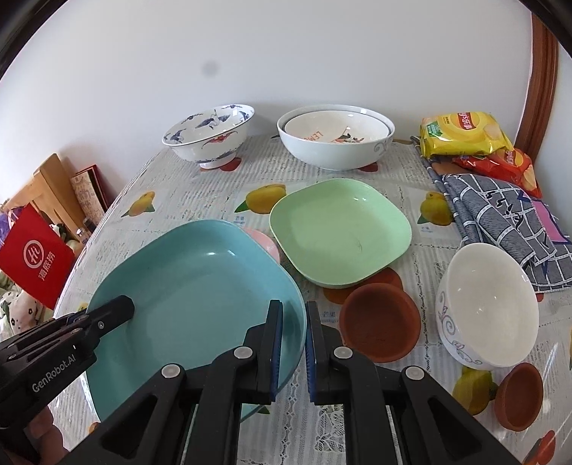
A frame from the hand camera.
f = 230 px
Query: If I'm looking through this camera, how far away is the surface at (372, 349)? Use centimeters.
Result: 16.4 cm
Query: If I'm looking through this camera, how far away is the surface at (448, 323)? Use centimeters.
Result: 13.8 cm
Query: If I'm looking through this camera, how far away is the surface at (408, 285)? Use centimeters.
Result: 21.8 cm
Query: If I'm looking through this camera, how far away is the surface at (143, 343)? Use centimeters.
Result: 13.2 cm
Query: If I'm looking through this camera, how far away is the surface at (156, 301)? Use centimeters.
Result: 14.8 cm
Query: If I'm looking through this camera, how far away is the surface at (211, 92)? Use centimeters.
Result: 43.6 cm
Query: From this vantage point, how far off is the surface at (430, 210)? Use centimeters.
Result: 28.5 cm
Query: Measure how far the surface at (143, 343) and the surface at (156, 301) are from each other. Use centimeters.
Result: 3.4 cm
